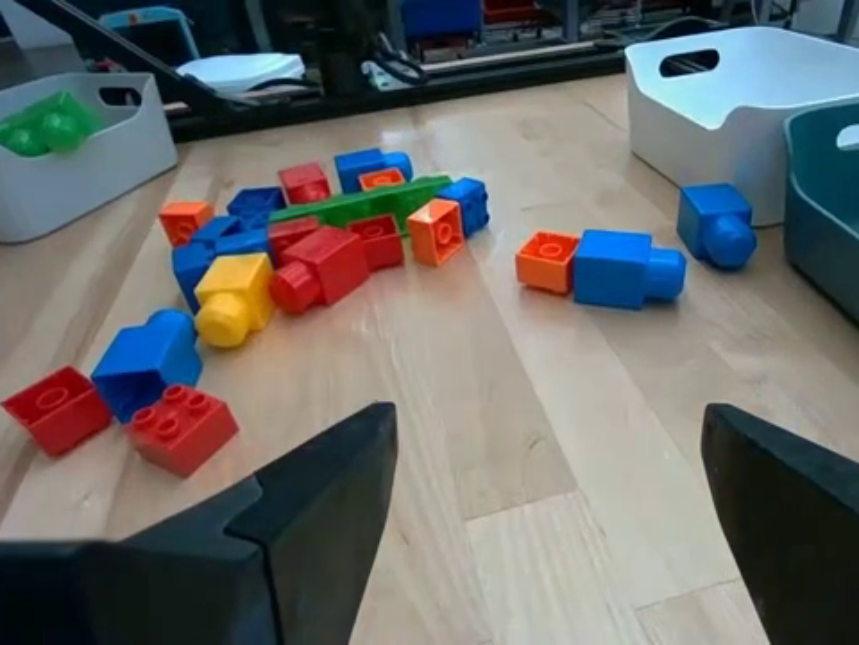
Where would the small red block at pixel <56, 409> land, bottom or top, once the image is given a quarter-turn clockwise?
Top
Shove the small red block at pixel <56, 409> toward the small orange block at pixel <546, 253>: does it go right or left in this picture?
Right
In the camera view, is neither 'the gripper is left of the small blue block at pixel <153, 361>' nor 'the small blue block at pixel <153, 361> is right of the gripper' false?
No
To slide the small orange block at pixel <546, 253> until it touches the small blue block at pixel <153, 361>, which way, left or right, must the small orange block at pixel <546, 253> be pushed as seen in the image?
Left
